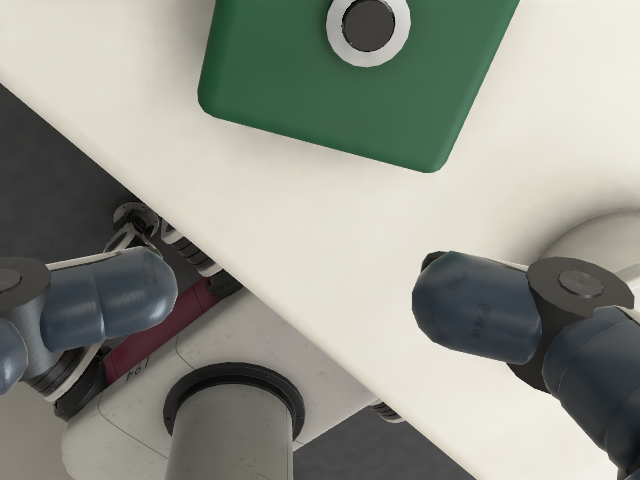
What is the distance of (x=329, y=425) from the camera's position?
882 millimetres

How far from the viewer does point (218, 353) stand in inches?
31.12

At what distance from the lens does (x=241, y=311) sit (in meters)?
0.761

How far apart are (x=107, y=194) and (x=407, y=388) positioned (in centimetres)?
104.1

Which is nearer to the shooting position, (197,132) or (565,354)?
(565,354)

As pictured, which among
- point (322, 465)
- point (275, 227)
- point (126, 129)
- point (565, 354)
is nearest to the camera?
point (565, 354)

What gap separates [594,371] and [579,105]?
0.727ft

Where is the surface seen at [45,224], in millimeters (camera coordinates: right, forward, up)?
(-593, 1306, 33)

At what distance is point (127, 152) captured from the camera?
0.288 metres

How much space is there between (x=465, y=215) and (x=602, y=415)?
0.227m

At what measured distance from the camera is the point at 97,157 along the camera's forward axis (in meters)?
0.290

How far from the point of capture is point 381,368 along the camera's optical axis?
0.374 metres

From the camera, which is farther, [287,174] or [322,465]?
[322,465]

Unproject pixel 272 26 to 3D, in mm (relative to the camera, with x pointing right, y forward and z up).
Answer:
(-16, 203, 72)

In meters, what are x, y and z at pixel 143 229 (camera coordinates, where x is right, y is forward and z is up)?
(-0.366, 1.254, 0.022)

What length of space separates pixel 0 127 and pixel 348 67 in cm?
117.3

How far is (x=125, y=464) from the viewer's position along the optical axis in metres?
0.897

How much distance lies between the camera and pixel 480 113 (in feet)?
0.942

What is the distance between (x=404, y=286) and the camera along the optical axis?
13.40 inches

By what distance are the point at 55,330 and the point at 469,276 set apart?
0.075 metres

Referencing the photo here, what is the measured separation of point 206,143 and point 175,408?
1.990 feet

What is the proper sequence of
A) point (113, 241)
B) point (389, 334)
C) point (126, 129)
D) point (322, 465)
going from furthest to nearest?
point (322, 465), point (113, 241), point (389, 334), point (126, 129)

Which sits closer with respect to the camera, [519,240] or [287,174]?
[287,174]
